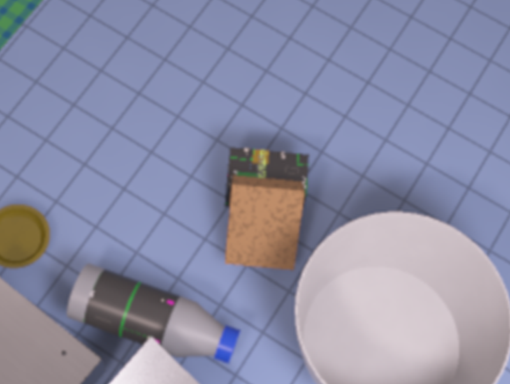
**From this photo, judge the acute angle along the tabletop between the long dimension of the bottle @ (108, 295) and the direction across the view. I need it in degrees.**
19°

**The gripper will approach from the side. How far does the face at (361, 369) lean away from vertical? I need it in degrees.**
90°

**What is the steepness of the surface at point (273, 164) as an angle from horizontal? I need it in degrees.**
0°

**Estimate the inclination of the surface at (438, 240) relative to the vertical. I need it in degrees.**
8°

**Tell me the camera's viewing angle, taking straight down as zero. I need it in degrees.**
22°

